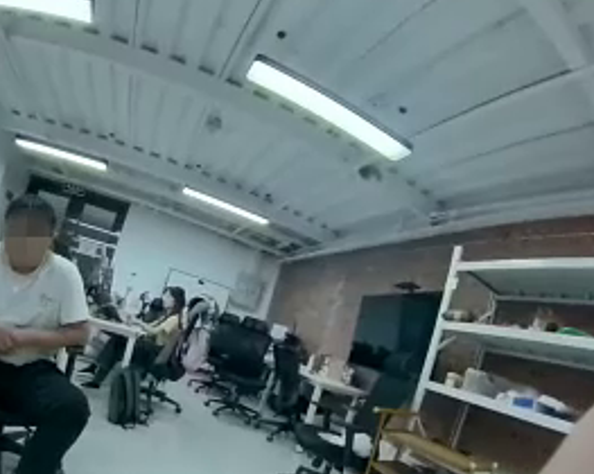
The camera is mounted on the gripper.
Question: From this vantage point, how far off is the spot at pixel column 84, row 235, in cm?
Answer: 497.2 cm.

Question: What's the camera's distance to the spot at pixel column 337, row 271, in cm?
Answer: 494.1 cm.

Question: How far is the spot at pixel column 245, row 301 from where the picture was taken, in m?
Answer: 5.512 m.

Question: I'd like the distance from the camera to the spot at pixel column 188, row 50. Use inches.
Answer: 101.6 in.

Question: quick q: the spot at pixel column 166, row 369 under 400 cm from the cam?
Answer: Yes.

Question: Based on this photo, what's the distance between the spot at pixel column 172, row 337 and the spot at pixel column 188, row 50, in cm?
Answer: 240.8 cm.

